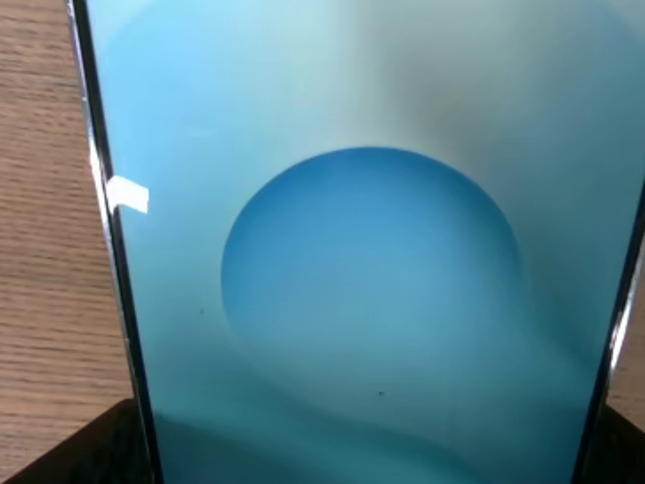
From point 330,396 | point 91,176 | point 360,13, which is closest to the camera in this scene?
point 360,13

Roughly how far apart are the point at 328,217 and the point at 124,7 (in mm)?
33

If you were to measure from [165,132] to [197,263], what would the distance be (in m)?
0.02

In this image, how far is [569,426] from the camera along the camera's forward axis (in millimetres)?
84

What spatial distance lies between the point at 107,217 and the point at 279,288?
0.02 meters

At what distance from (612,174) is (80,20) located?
0.07 metres

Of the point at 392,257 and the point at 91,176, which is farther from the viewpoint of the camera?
the point at 91,176

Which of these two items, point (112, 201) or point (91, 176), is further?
point (91, 176)

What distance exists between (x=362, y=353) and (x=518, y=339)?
0.02 m

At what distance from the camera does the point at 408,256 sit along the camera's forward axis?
2.93 inches

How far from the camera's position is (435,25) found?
0.205ft

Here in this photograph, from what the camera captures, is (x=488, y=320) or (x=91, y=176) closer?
(x=488, y=320)

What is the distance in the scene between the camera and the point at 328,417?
0.09 metres

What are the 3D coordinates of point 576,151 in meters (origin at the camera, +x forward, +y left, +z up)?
(0.067, -0.031, 0.011)

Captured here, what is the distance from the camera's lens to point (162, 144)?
7.1cm

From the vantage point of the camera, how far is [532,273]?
0.07 meters

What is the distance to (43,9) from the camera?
0.16 metres

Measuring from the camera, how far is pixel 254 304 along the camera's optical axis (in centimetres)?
7.9

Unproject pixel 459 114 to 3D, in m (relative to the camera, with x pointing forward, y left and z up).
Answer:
(0.066, -0.016, 0.015)

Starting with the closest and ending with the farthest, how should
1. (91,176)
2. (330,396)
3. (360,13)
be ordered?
(360,13), (330,396), (91,176)

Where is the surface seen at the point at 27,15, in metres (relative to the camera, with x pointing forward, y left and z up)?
(0.158, 0.079, 0.061)

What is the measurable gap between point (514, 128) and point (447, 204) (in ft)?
0.04

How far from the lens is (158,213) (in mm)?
74
